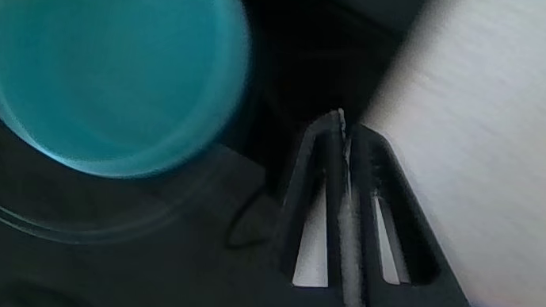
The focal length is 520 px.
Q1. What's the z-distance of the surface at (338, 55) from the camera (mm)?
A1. 264 mm from the camera.

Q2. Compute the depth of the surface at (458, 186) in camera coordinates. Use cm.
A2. I'd say 26.6 cm.

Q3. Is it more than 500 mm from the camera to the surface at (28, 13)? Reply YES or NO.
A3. NO

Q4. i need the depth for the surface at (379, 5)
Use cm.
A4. 25.8 cm, roughly.

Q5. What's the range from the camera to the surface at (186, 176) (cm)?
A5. 27.4 cm.

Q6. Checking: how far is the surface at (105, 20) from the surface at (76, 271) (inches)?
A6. They're about 5.3 in apart.

